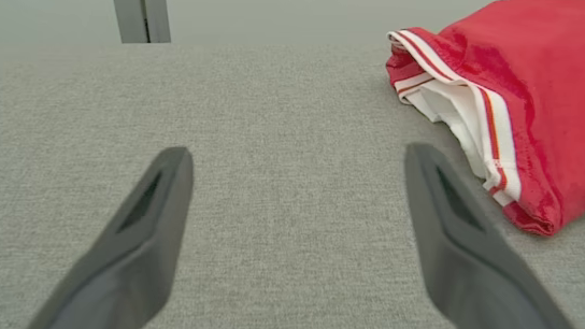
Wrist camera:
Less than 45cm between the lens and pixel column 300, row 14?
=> Nope
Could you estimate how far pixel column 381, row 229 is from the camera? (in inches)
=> Roughly 11.0in
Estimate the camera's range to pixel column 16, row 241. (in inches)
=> Roughly 10.4in
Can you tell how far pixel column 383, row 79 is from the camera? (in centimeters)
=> Roughly 41.7cm
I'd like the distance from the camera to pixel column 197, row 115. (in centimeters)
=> Roughly 35.8cm
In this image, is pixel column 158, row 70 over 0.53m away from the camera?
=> Nope
